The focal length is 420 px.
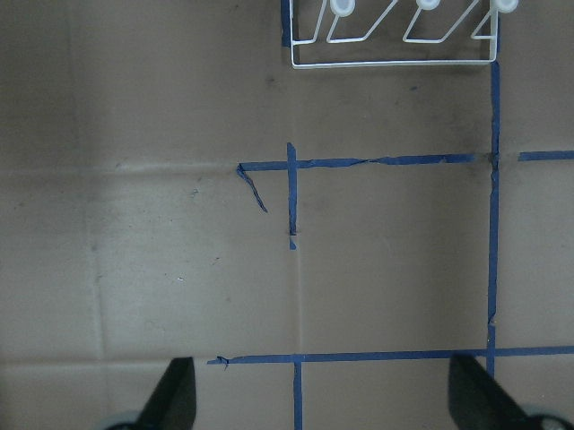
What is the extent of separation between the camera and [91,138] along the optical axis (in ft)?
1.616

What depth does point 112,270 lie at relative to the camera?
0.511 meters

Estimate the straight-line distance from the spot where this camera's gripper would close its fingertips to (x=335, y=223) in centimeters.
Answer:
34.7

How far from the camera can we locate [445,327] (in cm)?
51.3

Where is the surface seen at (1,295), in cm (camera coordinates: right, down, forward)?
(-35.7, 10.0, 51.5)

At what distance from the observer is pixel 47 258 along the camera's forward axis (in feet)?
1.672

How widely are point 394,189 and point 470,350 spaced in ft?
0.733

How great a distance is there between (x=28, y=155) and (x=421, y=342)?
528mm

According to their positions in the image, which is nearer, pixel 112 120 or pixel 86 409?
pixel 112 120

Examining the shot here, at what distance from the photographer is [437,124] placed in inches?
19.14

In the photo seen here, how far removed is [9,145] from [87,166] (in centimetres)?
9.6

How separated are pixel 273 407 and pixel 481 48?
1.633 feet

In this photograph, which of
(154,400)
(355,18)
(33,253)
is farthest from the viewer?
(33,253)

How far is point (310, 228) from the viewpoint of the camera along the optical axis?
502mm

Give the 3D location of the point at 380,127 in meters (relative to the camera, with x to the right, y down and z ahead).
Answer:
(0.107, -0.102, 0.488)

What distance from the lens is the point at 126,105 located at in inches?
19.22

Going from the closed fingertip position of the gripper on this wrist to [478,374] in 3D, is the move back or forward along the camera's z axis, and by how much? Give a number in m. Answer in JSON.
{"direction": "back", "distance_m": 0.033}

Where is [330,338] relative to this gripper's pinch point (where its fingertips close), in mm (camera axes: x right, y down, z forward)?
(40, 95, 357)

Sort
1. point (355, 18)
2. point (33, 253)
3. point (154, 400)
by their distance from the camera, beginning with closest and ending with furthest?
1. point (154, 400)
2. point (355, 18)
3. point (33, 253)

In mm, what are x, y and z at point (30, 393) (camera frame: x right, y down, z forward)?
(-331, 229, 530)

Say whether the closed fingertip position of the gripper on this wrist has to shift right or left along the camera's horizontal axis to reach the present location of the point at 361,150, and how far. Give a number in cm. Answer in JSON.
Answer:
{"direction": "right", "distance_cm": 7.4}

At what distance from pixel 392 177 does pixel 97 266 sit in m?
0.373

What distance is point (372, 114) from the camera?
0.486 metres

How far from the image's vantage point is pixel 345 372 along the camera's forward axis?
1.711ft

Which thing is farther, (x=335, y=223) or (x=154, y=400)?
(x=335, y=223)

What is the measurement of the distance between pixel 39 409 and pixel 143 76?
1.450 feet
